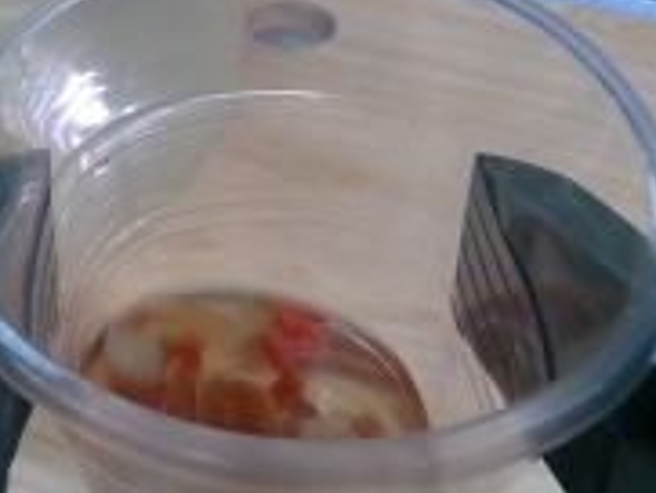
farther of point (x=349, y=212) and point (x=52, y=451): Point (x=52, y=451).
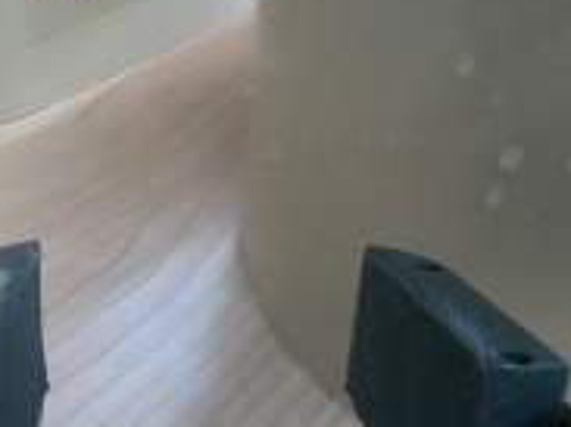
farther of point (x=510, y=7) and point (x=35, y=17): Point (x=35, y=17).
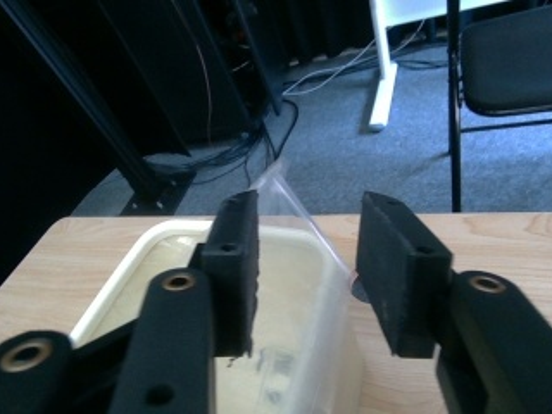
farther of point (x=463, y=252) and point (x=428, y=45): Point (x=428, y=45).
